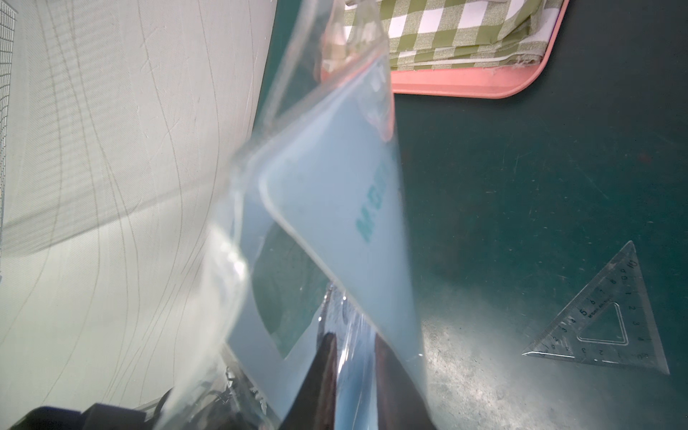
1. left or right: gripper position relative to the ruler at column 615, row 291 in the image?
left
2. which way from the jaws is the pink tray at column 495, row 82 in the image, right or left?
right
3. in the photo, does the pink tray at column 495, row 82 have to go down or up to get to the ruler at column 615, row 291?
down
